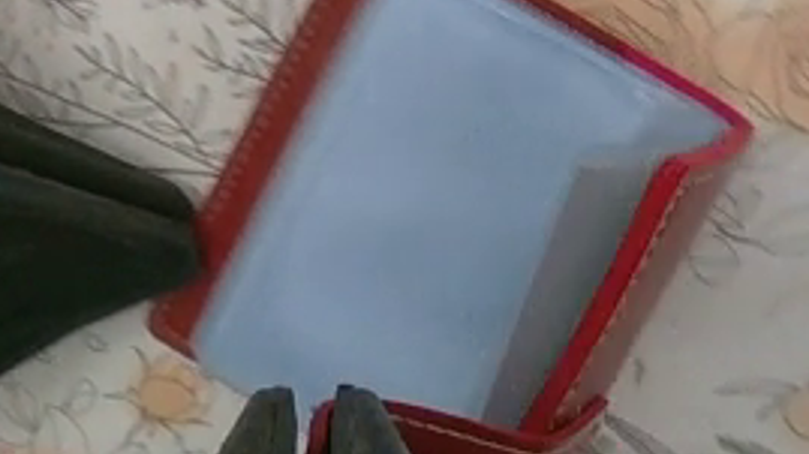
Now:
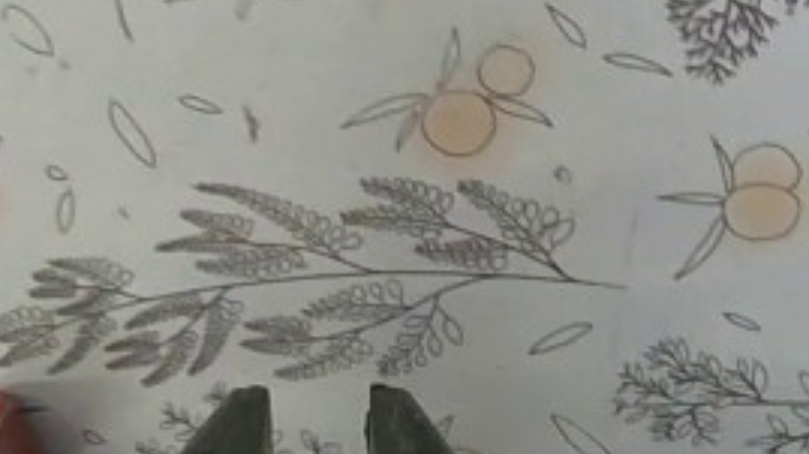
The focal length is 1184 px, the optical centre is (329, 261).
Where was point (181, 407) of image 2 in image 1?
out of view
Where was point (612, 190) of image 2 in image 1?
out of view
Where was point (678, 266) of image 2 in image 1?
out of view
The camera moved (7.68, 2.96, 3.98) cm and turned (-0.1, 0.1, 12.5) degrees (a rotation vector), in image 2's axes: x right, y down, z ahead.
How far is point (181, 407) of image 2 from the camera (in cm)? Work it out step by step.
Same point in image 1: out of view, so can't triangulate
Depth by eye ≈ 21.3 cm
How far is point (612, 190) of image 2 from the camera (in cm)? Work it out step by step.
Same point in image 1: out of view, so can't triangulate
Depth by eye ≈ 18.2 cm
